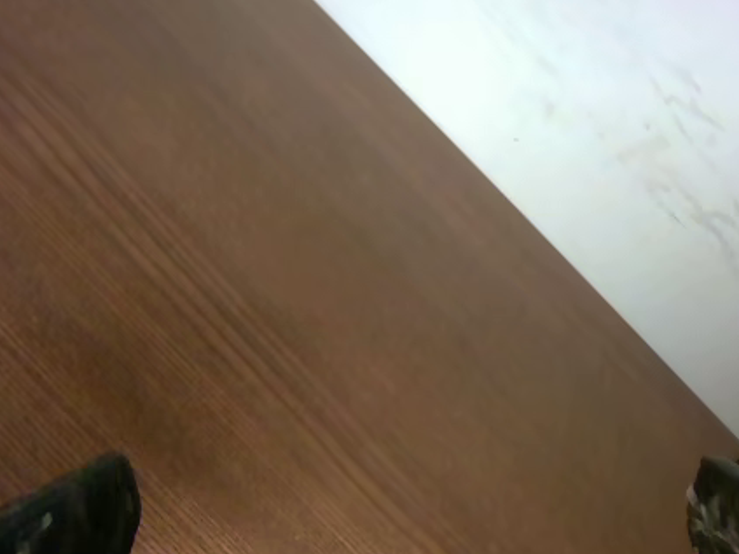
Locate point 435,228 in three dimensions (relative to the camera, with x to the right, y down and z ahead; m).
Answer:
(0.058, -0.042, 0.482)

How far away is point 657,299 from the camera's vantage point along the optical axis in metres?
0.595

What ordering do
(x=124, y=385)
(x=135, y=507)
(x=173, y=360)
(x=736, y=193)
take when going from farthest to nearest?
(x=736, y=193) > (x=173, y=360) > (x=124, y=385) > (x=135, y=507)

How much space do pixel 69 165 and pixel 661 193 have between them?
51.4 cm

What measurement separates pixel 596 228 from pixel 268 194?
37.9cm

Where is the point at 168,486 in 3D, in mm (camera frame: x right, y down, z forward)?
(-78, 82, 228)

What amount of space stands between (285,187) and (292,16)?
0.266 meters

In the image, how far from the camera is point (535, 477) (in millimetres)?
361

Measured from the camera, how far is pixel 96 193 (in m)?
0.297

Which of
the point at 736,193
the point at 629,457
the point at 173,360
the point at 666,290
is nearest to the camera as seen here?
the point at 173,360

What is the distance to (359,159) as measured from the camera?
47.7 centimetres

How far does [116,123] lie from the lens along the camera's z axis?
33.6 centimetres

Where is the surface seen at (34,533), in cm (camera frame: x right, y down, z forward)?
(-4.2, 3.2, 7.4)

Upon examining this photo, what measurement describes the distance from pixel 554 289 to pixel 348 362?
0.990 feet

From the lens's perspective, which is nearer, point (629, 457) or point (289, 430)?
point (289, 430)

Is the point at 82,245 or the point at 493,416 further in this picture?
the point at 493,416

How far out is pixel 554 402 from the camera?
1.402ft

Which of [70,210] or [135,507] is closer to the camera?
[135,507]

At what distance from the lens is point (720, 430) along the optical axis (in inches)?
23.37

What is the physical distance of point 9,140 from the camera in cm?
28.6

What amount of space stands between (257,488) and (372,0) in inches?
20.81

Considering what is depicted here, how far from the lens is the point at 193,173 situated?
0.347m

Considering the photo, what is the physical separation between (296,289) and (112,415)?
5.11 inches
